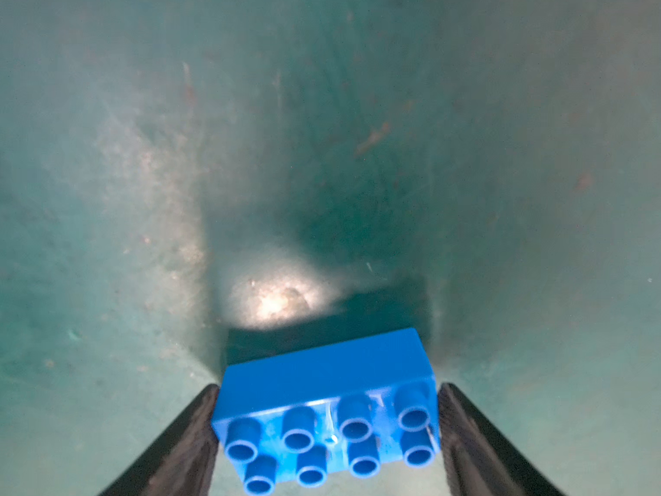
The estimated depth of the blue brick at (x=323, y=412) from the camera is eight centimetres.
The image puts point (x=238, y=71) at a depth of six centimetres.
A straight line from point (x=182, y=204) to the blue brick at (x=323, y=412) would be six centimetres long.
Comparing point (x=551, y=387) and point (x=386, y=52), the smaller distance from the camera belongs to point (x=386, y=52).
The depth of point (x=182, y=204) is eight centimetres.
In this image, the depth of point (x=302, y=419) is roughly eight centimetres.
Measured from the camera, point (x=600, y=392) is eleven centimetres away.
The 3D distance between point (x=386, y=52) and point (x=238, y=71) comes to three centimetres.
